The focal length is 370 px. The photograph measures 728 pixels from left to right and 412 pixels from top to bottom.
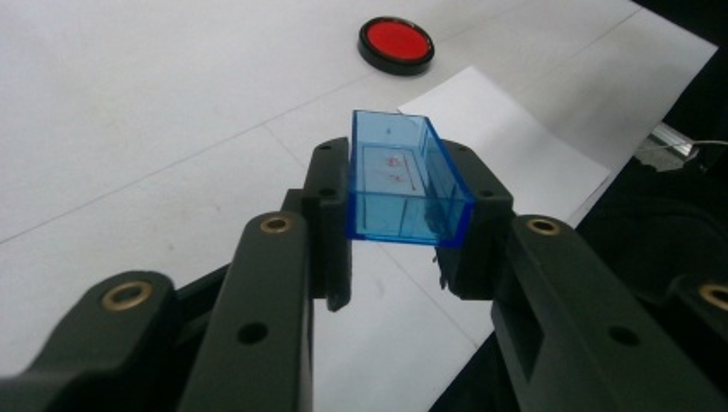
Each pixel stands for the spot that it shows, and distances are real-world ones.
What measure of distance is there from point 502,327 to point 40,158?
25.5 centimetres

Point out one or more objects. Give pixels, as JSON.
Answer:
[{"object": "cap", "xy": [404, 181]}]

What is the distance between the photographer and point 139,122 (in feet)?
0.781

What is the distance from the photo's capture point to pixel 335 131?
0.269 meters

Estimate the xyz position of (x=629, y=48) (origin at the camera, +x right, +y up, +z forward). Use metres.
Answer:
(0.313, 0.183, 0.431)

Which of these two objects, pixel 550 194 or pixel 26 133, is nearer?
pixel 26 133

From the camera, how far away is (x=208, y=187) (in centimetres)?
22.2

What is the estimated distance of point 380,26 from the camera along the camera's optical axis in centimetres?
33.2

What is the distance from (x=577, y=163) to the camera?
30.1 centimetres

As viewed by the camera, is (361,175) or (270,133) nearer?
(361,175)

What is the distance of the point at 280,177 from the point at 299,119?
0.055 metres

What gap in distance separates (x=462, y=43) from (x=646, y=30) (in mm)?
288

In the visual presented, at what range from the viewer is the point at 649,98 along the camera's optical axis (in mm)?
380

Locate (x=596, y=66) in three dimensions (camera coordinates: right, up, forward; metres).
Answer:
(0.251, 0.149, 0.395)

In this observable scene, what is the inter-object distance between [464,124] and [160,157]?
22.2 centimetres

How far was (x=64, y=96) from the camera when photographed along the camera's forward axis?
0.777 ft

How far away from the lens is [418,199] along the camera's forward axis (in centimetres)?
8.5

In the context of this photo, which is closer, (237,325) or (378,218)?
(237,325)
